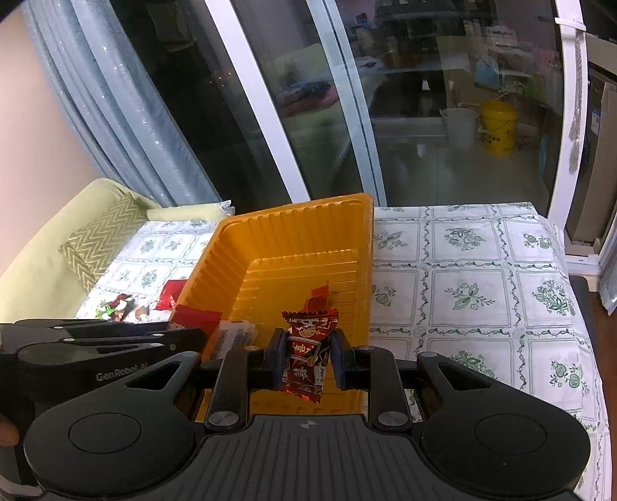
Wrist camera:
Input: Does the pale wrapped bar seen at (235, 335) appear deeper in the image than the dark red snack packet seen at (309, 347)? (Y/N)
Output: Y
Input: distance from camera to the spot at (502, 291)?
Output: Around 25.7 centimeters.
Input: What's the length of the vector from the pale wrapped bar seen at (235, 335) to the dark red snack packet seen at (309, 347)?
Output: The distance is about 19.4 centimeters.
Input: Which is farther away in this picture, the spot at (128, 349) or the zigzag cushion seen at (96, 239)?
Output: The zigzag cushion seen at (96, 239), by depth.
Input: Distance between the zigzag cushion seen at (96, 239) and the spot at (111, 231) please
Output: I get 7.6 centimeters.
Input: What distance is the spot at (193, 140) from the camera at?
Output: Depth: 123.9 centimeters.
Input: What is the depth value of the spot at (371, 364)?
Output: About 8.5 centimeters.
